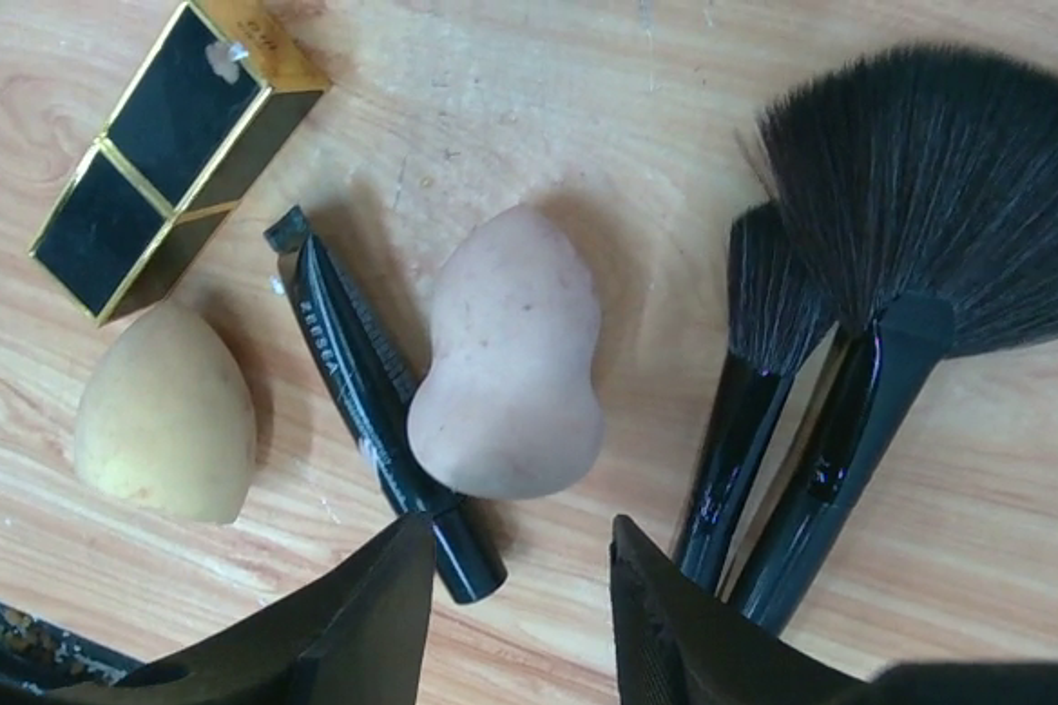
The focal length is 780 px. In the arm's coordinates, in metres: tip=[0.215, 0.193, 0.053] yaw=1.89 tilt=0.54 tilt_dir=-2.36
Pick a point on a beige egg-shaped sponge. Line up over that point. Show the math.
Beige egg-shaped sponge: at (165, 408)
Going straight down, the gripper lands at: (524, 516)
Offset right in the image ≈ -0.083 m
Offset up in the image ≈ 0.014 m
Image right, in the arm's axes = (cos(yaw), sin(yaw)) = (cos(1.89), sin(1.89)) = (-0.314, 0.949)
Image up, in the arm's axes = (-sin(yaw), cos(yaw)) = (-0.949, -0.314)
Move = offset right × image right + offset up × image up = -0.083 × (-0.314, 0.949) + 0.014 × (-0.949, -0.314) = (0.013, -0.083) m
Goal = tip + move = (0.215, 0.193) + (0.013, -0.083) = (0.228, 0.110) m
Distance to move = √(0.013² + (-0.083)²) = 0.084 m
Lined up already (within 0.02 m)? 0.084 ≥ 0.02, so no
